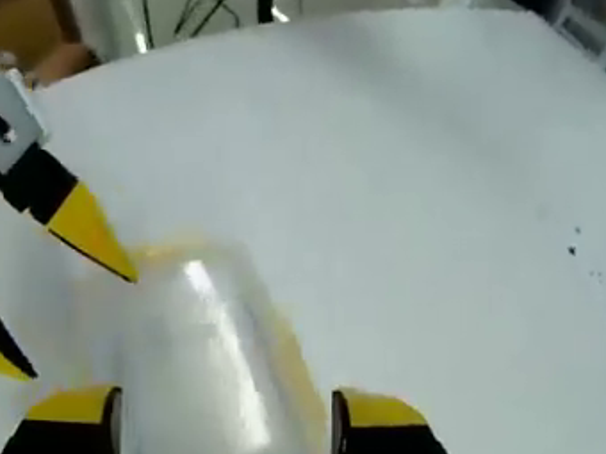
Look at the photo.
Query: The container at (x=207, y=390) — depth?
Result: 8.8 in
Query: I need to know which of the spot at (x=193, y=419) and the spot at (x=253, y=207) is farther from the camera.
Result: The spot at (x=253, y=207)
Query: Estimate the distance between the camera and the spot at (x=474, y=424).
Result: 8.7 in
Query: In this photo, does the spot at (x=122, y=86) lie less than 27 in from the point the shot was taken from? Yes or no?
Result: Yes
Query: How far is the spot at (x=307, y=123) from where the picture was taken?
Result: 15.0 in
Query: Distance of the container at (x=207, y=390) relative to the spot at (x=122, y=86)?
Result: 15.0 in
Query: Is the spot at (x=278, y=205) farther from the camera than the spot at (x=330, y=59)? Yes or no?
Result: No
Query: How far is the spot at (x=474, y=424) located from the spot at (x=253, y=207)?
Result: 9.6 in
